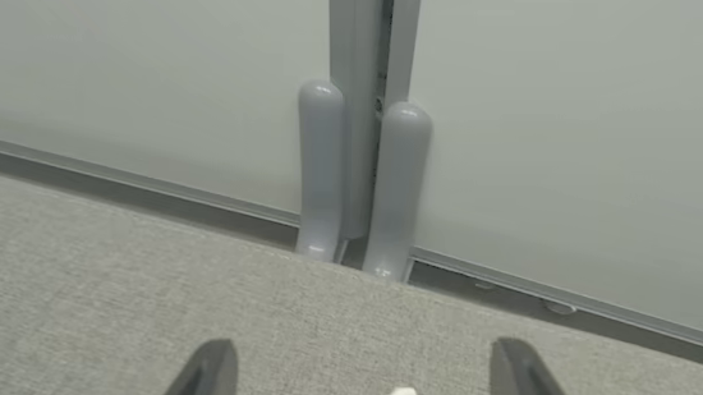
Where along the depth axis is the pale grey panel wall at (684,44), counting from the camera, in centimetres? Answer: 39.5 centimeters.
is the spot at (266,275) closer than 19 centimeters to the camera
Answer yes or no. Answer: No.
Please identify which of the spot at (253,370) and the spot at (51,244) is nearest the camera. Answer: The spot at (253,370).
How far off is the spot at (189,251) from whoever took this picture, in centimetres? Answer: 25.2 centimeters.
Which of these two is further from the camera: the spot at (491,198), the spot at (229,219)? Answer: The spot at (229,219).
